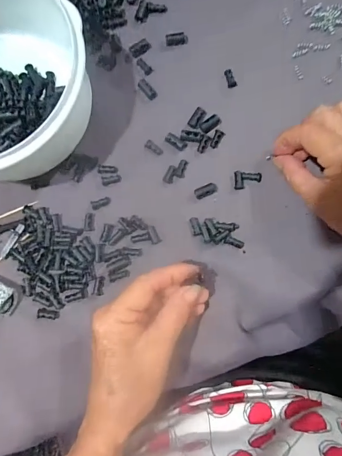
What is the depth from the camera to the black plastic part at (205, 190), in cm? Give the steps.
Opposite edges: (195, 195), (217, 186)
True span across the line of sight ~ 2.1 cm
Span in pixels = sqrt((217 - 195)**2 + (195 - 186)**2) = 24 px
Focal length ~ 330 px
Depth = focal length * true span / span in pixels = 330 * 2.1 / 24 = 28.9 cm
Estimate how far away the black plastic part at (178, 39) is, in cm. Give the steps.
Opposite edges: (165, 41), (188, 37)
True span across the line of sight ~ 2.1 cm
Span in pixels = sqrt((188 - 165)**2 + (41 - 37)**2) = 23 px
Depth = focal length * true span / span in pixels = 330 * 2.1 / 23 = 30.1 cm
